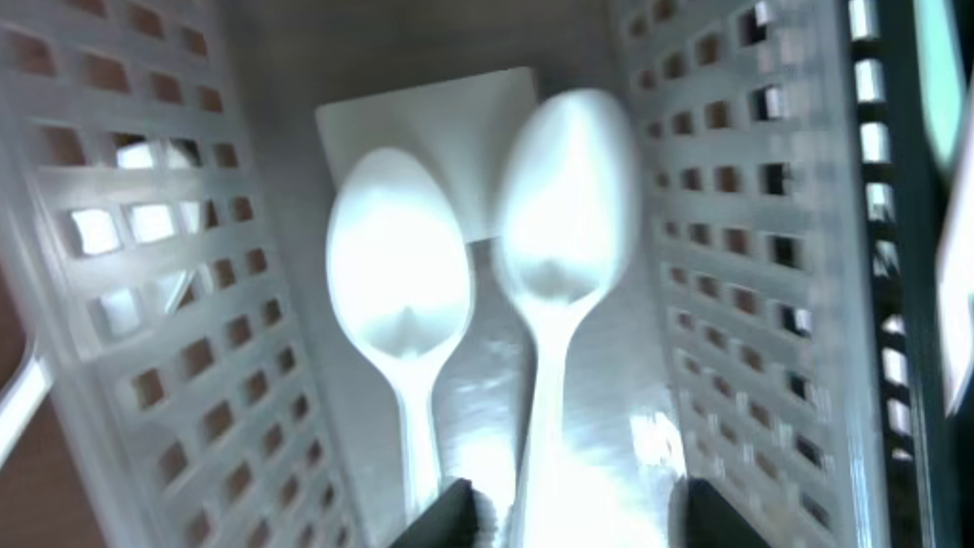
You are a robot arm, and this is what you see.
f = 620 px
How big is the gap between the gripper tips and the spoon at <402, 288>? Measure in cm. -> 10.1
